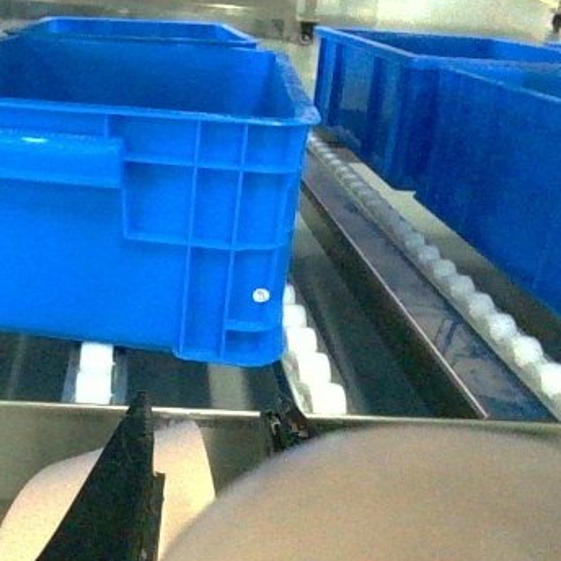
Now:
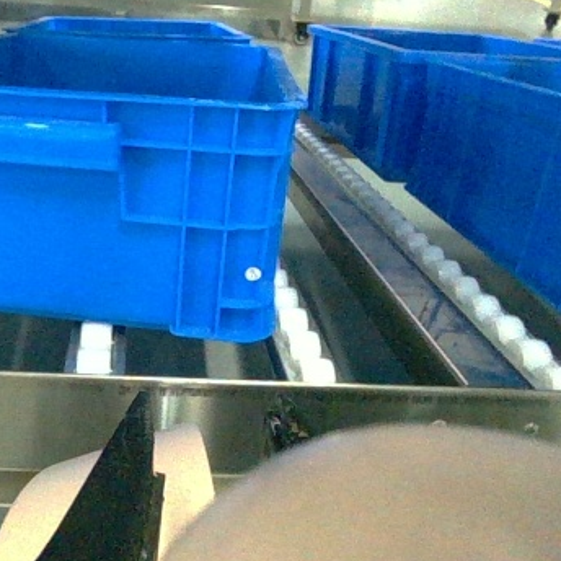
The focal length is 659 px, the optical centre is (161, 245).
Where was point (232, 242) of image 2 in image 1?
[239, 262]
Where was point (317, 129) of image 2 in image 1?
[324, 134]
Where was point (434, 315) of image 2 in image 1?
[449, 338]
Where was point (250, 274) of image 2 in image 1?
[258, 296]
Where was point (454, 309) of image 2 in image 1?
[469, 330]
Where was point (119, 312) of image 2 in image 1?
[121, 332]
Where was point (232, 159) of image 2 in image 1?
[240, 176]
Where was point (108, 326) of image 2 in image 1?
[109, 347]
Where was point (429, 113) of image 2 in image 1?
[440, 120]
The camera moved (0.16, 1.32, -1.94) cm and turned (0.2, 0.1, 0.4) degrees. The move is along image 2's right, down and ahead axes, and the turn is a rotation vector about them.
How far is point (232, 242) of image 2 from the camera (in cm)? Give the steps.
Match in image 1: (239, 262)
Lens distortion: small
Corrected for the turn = (239, 262) rotated by (-0.2, -0.1, -0.4) degrees = (238, 264)
Shift in y = 264 - 242 = 22 px
Pixels from centre = 264 - 245 = 19 px
Depth = (focal length * move down - pixels from centre * move ahead) / shift = (659 * 1.32 - 19 * (-1.94)) / 22 = (869.88 - (-36.86)) / 22 = 906.74 / 22 = 41.2 cm
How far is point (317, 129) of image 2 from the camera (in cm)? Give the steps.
Match in image 1: (324, 134)
Lens distortion: small
Corrected for the turn = (324, 134) rotated by (-0.2, -0.1, -0.4) degrees = (322, 135)
Shift in y = 135 - 129 = 6 px, too small to triangulate
Depth by eye ~ 128.6 cm
